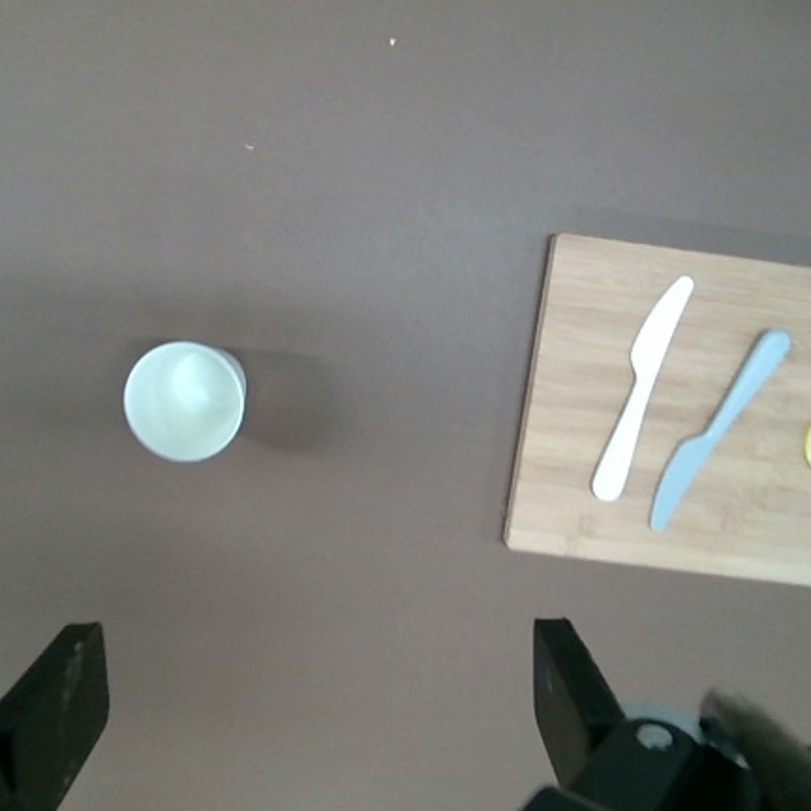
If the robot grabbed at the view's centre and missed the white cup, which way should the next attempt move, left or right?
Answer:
left
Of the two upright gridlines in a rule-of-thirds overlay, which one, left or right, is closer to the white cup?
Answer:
left
